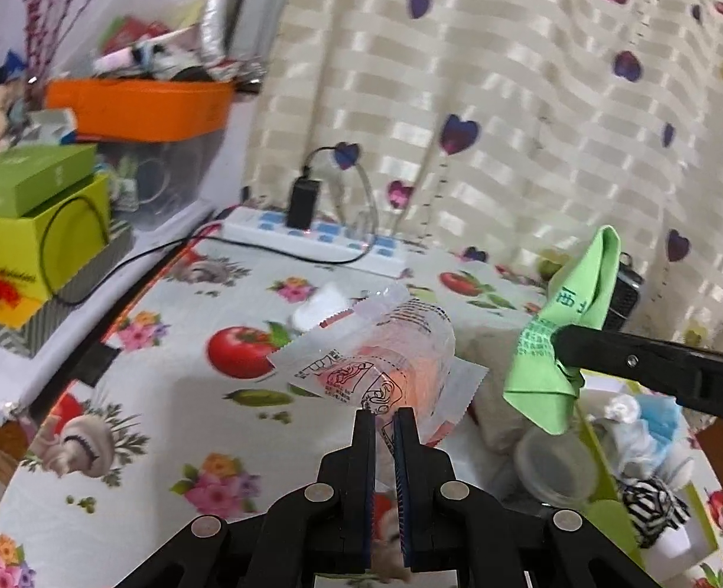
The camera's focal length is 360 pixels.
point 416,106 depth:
44.7 centimetres
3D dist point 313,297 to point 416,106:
31.6 centimetres
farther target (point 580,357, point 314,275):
point 314,275
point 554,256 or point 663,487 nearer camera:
point 663,487
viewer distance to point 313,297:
30.9 centimetres
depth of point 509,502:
19.8 centimetres
